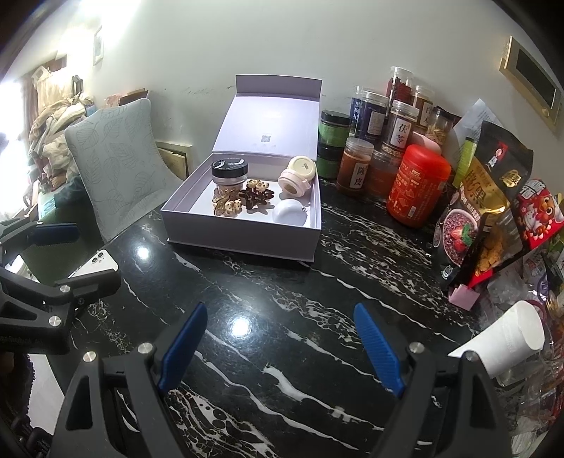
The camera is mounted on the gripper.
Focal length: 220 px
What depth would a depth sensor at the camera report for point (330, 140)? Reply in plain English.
0.437 m or so.
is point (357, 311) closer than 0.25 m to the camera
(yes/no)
yes
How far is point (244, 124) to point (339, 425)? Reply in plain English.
Around 0.568 m, point to point.
